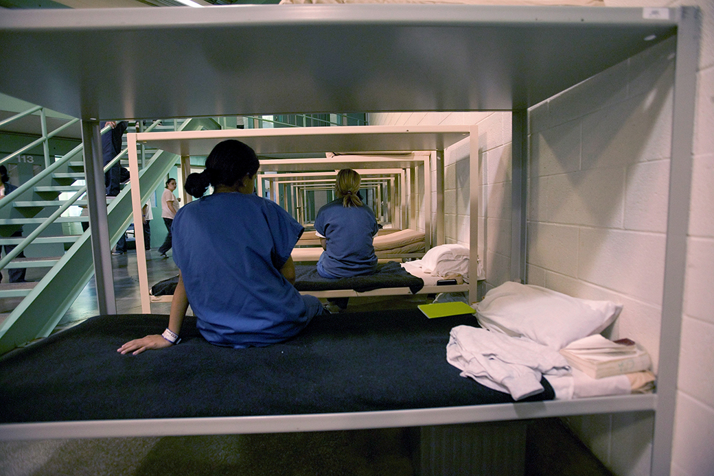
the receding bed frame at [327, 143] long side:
6.8 feet
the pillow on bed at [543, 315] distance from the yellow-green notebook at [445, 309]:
1.5 feet
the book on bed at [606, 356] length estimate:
0.9 feet
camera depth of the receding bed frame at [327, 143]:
8.4 feet
